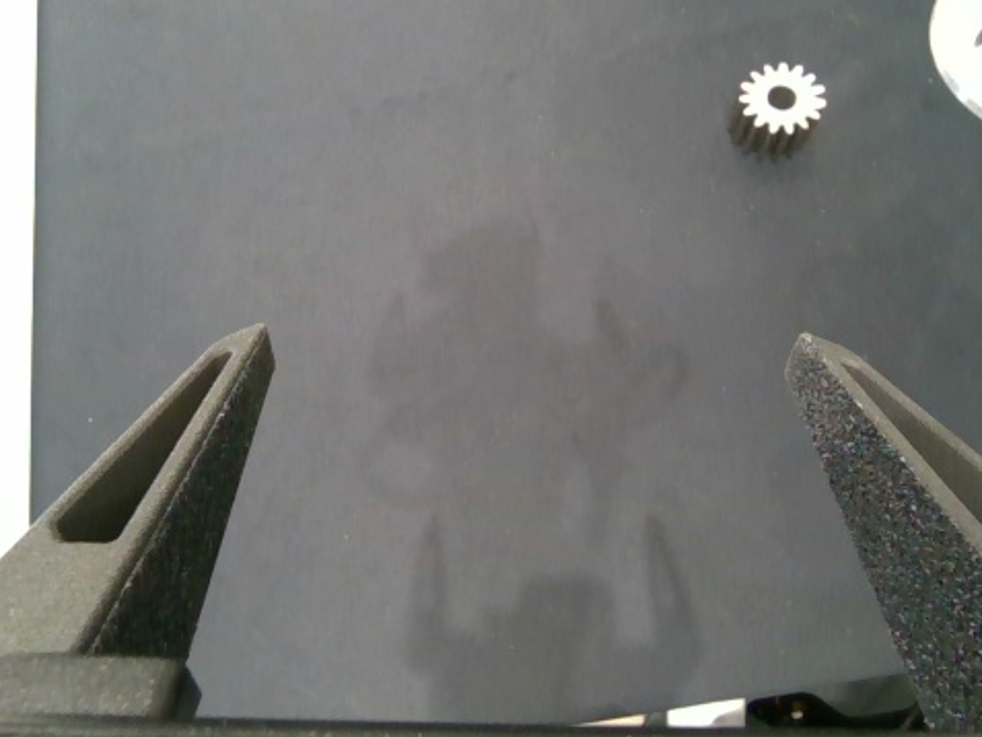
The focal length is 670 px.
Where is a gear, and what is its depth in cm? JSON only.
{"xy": [779, 103], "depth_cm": 35.5}
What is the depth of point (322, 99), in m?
0.409
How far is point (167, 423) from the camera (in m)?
0.096
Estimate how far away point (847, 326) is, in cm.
34.1
